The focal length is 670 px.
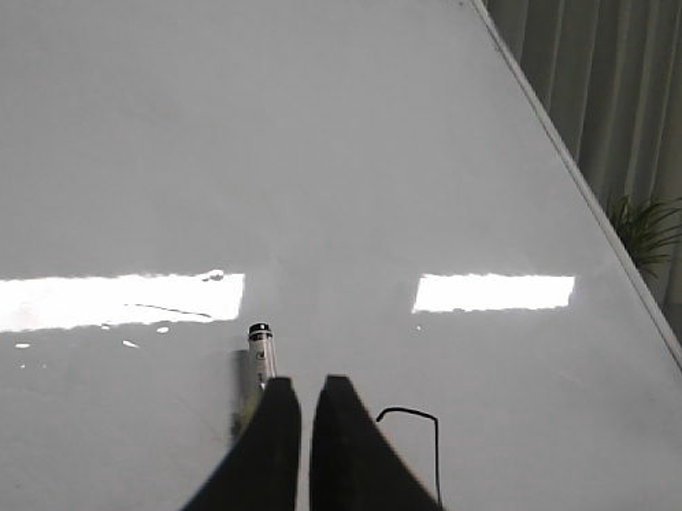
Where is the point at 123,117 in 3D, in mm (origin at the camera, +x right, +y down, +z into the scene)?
(-151, -96, 463)

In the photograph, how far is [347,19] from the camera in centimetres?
67.7

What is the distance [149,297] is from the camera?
1.316ft

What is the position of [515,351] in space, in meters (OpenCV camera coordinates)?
(0.141, 0.077, 0.559)

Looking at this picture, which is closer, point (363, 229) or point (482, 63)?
point (363, 229)

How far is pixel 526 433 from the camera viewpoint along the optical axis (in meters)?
0.518

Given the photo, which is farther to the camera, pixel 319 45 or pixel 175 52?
pixel 319 45

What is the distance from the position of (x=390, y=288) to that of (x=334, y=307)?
0.061 meters

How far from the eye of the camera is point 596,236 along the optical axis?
714 millimetres

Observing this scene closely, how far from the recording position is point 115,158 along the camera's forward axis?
44.1 centimetres

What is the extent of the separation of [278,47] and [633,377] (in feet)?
1.414

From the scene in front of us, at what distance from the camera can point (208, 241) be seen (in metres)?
0.448

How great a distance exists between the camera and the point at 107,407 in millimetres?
355

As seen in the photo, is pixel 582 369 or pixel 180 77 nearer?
pixel 180 77

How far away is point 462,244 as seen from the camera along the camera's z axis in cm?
59.4

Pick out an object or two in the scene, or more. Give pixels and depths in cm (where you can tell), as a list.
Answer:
- plant (644,225)
- marker (262,350): 40.9 cm

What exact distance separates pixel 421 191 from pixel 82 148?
29.4 centimetres

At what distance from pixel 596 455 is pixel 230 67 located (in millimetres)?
423
